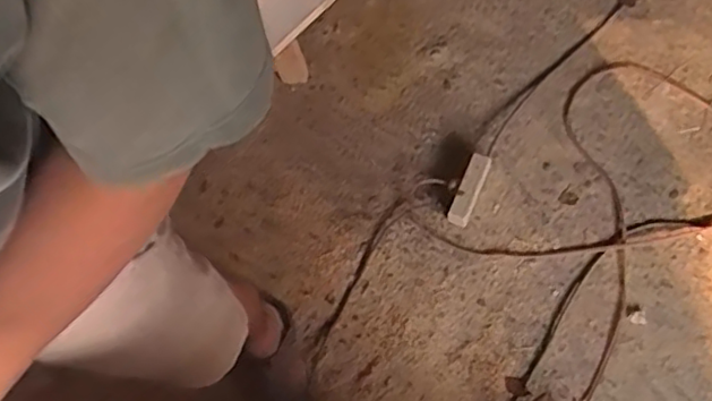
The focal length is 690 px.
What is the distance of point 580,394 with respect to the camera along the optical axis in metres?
1.328

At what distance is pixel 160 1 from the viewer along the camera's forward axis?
30.4 centimetres

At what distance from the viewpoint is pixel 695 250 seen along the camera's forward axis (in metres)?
1.414

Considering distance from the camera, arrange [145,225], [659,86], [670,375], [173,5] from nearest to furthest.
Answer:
[173,5], [145,225], [670,375], [659,86]

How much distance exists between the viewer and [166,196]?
18.50 inches

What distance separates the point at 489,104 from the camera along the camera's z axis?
1.648 metres

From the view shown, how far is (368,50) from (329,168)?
13.45 inches

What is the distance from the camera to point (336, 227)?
5.055 ft

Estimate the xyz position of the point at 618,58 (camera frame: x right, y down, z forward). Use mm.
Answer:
(650, -351, 1661)

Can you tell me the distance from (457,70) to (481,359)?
731mm

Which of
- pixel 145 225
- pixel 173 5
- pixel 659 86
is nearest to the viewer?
pixel 173 5

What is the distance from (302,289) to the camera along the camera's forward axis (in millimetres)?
1511

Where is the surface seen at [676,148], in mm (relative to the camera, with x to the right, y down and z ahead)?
(746, -121, 1536)

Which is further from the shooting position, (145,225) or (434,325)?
(434,325)

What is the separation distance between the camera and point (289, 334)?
4.730 feet

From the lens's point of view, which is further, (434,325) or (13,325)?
(434,325)

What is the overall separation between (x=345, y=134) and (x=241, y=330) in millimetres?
843

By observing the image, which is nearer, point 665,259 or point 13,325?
point 13,325

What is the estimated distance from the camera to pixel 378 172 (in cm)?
160.3

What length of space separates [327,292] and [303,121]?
0.434 m

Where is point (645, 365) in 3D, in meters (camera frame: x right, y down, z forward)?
(0.601, 0.341, 1.347)

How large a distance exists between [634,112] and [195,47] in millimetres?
1448

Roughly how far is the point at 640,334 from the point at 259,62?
1.198m
